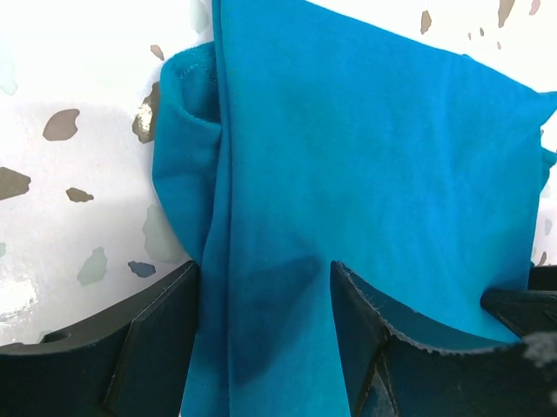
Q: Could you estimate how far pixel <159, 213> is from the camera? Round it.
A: 6 in.
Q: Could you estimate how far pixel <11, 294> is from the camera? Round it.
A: 5 in.
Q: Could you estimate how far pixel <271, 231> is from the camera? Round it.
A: 6 in.
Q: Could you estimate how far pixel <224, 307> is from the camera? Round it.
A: 5 in.
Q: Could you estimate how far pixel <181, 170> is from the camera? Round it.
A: 5 in.
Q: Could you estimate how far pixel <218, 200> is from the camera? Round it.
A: 5 in.
